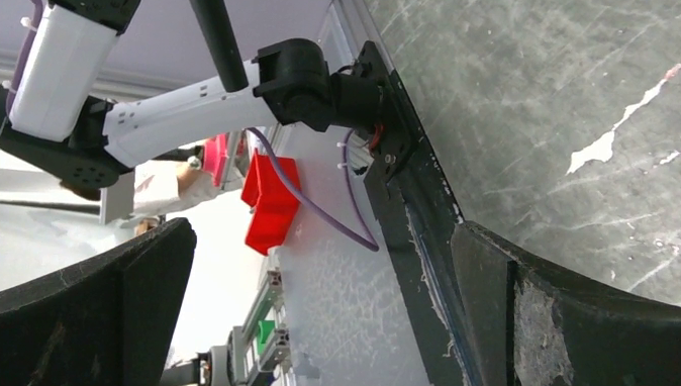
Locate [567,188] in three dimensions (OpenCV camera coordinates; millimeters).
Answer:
(151, -3, 291)

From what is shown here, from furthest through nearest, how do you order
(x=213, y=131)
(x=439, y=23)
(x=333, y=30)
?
(x=333, y=30) > (x=213, y=131) > (x=439, y=23)

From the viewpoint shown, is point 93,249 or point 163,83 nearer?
point 163,83

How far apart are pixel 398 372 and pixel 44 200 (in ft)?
11.43

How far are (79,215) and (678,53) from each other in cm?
361.0

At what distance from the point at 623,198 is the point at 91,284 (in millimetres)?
275

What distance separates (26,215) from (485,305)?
368.6 centimetres

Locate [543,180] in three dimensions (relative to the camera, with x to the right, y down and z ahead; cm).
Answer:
(14.4, -0.9, 31.0)

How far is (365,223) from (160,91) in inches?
18.77

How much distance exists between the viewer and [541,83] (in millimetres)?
317

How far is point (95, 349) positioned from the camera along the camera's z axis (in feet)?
0.29

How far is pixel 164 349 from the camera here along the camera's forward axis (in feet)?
0.41

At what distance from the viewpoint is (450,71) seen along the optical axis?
42.1 cm

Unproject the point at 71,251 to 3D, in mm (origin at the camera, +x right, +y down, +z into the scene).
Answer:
(-1818, 391, 2959)

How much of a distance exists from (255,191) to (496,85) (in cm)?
59.7

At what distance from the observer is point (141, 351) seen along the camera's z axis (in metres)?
0.11

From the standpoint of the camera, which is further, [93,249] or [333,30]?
[93,249]

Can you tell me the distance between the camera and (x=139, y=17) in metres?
0.68

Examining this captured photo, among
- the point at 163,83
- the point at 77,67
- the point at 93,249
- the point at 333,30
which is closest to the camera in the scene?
the point at 77,67

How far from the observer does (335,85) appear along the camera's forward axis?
496 mm

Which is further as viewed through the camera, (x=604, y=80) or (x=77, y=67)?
(x=77, y=67)

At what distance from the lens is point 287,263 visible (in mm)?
838

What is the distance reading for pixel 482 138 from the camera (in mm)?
371
